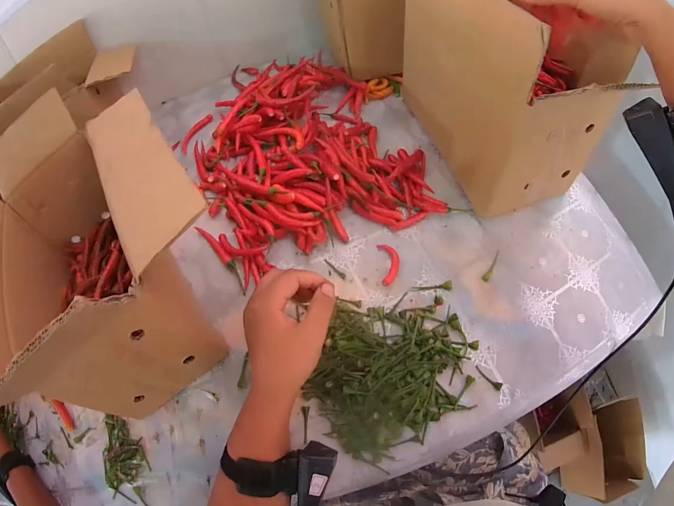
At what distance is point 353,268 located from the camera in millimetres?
410

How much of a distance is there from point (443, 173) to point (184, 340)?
0.376m

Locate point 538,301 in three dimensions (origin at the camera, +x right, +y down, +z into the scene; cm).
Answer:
(22.9, 5.8, 35.9)

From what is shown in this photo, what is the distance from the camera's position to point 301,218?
0.419 m

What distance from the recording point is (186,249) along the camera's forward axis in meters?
0.450

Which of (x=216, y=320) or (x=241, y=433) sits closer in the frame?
(x=241, y=433)

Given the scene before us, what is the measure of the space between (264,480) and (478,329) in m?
0.263

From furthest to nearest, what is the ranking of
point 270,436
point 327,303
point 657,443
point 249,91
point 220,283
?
point 657,443, point 249,91, point 220,283, point 327,303, point 270,436

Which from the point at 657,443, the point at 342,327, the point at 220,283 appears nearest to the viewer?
the point at 342,327

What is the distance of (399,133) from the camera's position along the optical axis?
49.8 cm

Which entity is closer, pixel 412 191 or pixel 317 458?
pixel 317 458

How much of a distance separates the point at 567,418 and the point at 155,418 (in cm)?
95.0

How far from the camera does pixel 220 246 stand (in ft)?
1.423

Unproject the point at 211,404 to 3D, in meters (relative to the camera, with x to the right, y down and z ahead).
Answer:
(-0.140, 0.166, 0.349)

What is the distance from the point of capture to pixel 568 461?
760mm

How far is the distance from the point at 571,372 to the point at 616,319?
9.5cm

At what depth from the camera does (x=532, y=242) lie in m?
0.393

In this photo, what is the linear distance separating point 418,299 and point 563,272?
0.188 meters

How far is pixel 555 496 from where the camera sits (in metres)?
0.321

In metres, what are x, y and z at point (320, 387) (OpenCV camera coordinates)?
(-0.018, 0.136, 0.345)

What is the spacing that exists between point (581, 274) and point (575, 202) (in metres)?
0.113

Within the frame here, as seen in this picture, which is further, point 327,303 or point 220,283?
point 220,283

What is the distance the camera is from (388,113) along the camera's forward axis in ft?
1.718
